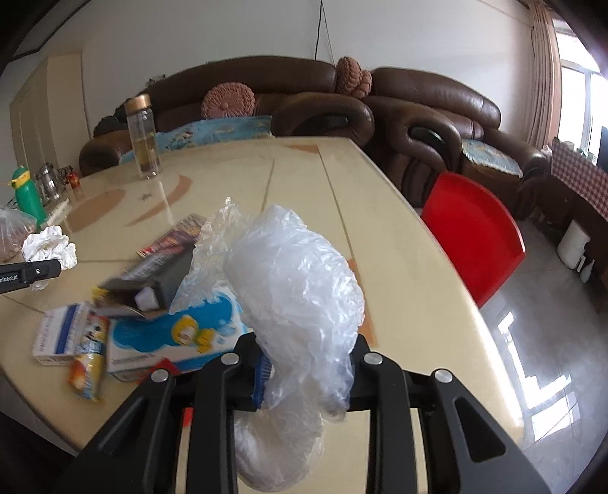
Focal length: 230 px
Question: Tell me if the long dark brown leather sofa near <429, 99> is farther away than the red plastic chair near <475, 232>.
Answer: Yes.

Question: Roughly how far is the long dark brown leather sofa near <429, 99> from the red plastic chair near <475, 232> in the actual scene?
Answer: 64.2 inches.

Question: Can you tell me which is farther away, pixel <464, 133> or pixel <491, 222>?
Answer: Pixel <464, 133>.

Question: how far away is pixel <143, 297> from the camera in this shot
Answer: 4.9 inches.

